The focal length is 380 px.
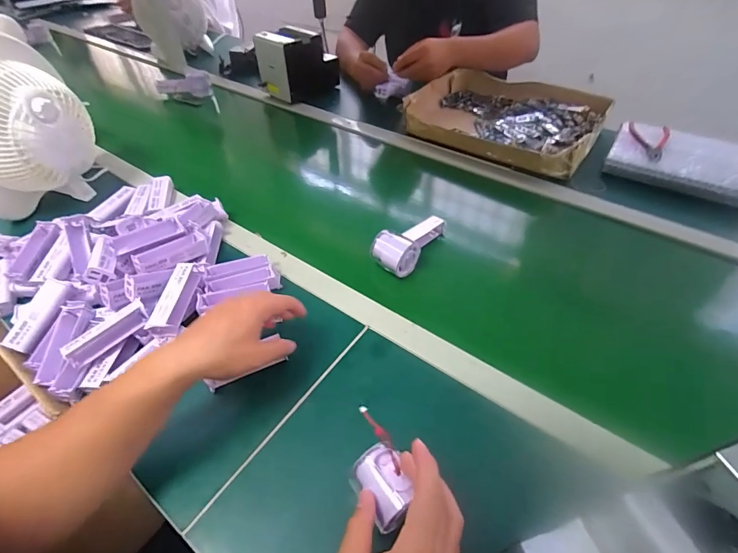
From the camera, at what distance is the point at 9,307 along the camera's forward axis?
0.558 metres

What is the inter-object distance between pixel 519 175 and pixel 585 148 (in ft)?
0.400

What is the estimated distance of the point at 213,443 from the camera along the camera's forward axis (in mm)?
443

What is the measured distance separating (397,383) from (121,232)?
0.450m

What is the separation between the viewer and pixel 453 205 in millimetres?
2132

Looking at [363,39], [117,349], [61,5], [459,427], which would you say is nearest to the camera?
[459,427]

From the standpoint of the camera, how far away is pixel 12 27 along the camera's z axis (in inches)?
24.84

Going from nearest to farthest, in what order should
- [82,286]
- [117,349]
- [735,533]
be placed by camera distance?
[735,533] → [117,349] → [82,286]

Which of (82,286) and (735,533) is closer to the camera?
(735,533)

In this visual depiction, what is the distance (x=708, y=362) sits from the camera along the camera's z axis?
71.4 centimetres

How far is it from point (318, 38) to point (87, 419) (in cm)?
99.6

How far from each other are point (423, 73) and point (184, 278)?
74.0 cm

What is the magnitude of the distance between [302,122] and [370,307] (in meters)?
0.708

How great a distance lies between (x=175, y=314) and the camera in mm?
487

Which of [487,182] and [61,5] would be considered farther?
[61,5]

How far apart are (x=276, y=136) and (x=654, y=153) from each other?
958 mm

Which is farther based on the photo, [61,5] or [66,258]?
[61,5]

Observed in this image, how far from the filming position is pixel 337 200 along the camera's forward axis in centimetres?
265.7

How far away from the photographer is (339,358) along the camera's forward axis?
0.494 m

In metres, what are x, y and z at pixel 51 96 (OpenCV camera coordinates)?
(-0.520, -0.295, 0.627)

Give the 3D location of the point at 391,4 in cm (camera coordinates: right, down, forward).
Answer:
(6.6, -80.4, 112.7)

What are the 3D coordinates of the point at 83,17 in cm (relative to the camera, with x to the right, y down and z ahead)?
(-140.1, -126.7, 187.2)

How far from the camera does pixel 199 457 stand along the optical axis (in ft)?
1.416
